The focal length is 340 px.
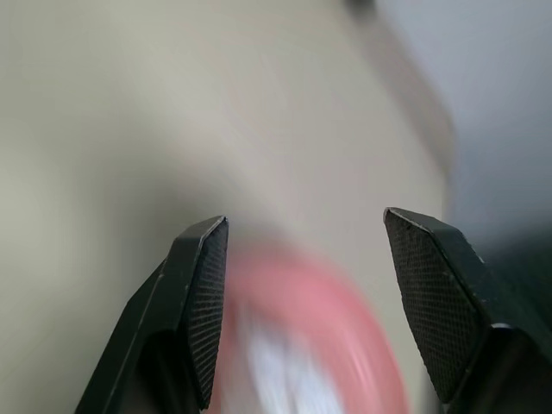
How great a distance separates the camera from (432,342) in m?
0.073

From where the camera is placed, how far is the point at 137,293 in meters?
0.066

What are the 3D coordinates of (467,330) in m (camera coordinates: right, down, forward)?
(0.035, 0.022, 0.060)

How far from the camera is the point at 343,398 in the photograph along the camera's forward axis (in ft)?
0.713

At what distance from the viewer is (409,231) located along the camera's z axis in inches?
3.32

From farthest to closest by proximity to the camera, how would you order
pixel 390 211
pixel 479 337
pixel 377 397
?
pixel 377 397, pixel 390 211, pixel 479 337

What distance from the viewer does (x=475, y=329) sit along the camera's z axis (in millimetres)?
58

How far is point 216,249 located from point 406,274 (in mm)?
49

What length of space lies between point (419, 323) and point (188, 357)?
5.3 centimetres

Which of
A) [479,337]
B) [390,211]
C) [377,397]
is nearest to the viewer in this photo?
[479,337]

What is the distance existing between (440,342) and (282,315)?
0.495ft

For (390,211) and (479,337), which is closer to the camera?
(479,337)

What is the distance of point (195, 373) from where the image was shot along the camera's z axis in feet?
0.213

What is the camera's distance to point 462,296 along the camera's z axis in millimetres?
61

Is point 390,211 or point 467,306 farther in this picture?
point 390,211

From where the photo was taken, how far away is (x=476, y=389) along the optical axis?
0.061 m

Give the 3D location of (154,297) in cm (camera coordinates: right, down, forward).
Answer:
(-2.2, 1.7, 6.3)

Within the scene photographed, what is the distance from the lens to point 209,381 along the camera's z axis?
7.3 cm

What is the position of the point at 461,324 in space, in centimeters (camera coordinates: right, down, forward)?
(3.5, 2.2, 6.2)

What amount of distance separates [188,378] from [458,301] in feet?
0.173

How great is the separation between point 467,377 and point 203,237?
5.8 centimetres

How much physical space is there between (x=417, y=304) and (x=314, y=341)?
150mm
